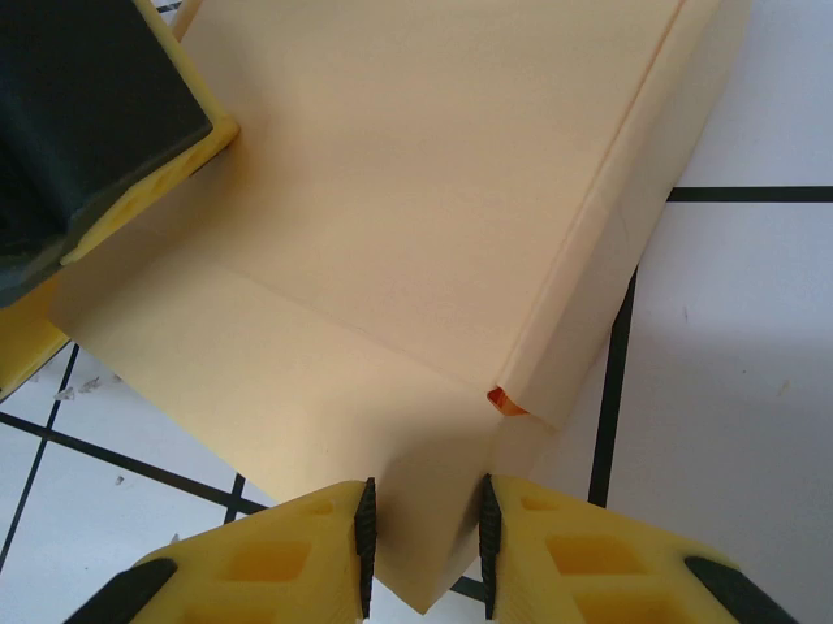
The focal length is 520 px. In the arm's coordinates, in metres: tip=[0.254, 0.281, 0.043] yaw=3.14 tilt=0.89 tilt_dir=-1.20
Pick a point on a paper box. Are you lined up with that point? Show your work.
Paper box: pixel (392, 195)
Going straight down, the gripper lands at: (428, 506)
Error right in the picture ≈ -0.005 m
Error up in the picture ≈ 0.065 m
Picture right, in the arm's axes = (cos(yaw), sin(yaw)) = (cos(3.14), sin(3.14)) = (-1.000, 0.002)
Picture up, in the arm's axes = (-sin(yaw), cos(yaw)) = (-0.002, -1.000)
Move = error right × picture right + error up × picture up = -0.005 × (-1.000, 0.002) + 0.065 × (-0.002, -1.000) = (0.005, -0.065) m
New position = tip + move = (0.254, 0.281) + (0.005, -0.065) = (0.259, 0.216) m
Distance to move = √(0.005² + (-0.065)²) = 0.065 m
Lined up (within 0.02 m)? 0.065 ≥ 0.02, so no
